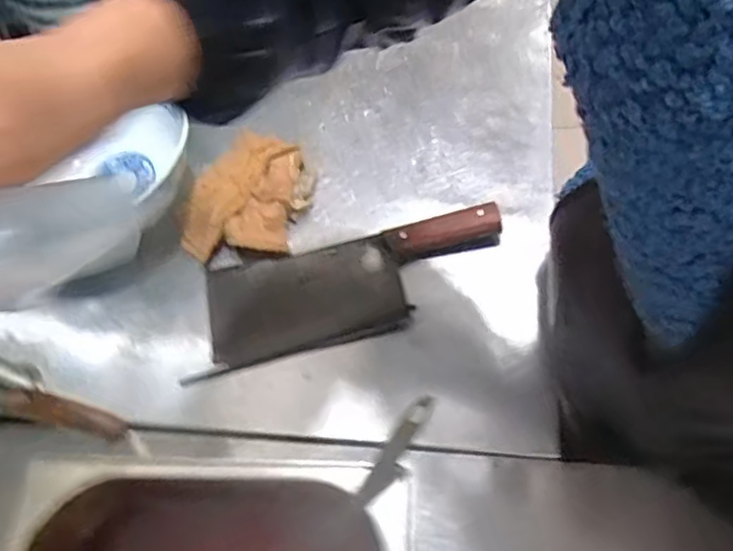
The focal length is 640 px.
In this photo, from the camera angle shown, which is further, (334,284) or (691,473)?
(334,284)

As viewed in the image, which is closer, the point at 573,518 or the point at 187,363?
the point at 573,518

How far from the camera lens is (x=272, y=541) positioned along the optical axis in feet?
1.494

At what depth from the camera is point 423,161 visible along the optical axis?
0.673 m

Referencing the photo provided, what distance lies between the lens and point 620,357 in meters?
0.429

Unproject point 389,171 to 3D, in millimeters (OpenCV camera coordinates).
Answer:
(24, -110, 673)

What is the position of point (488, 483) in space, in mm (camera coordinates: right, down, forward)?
(102, 173, 537)

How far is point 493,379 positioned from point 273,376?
0.656 ft

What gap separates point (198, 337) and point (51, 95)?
16.83 inches

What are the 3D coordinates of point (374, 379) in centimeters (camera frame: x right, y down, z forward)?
(0.8, 9.4, 58.1)

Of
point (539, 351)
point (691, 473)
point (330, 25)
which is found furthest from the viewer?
point (539, 351)

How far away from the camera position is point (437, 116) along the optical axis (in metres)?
0.700

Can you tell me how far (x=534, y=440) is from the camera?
1.763ft

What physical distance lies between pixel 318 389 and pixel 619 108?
42.0 cm

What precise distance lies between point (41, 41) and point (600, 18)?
0.192m

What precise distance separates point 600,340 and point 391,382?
19.8cm

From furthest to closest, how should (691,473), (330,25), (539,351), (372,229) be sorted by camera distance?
(372,229), (539,351), (691,473), (330,25)

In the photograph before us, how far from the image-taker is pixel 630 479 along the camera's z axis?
519 mm

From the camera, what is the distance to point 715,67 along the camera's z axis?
18.5cm

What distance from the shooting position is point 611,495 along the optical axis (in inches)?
20.40

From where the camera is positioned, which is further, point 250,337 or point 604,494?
point 250,337

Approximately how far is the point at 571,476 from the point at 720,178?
0.386 m

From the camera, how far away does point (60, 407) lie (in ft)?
1.794
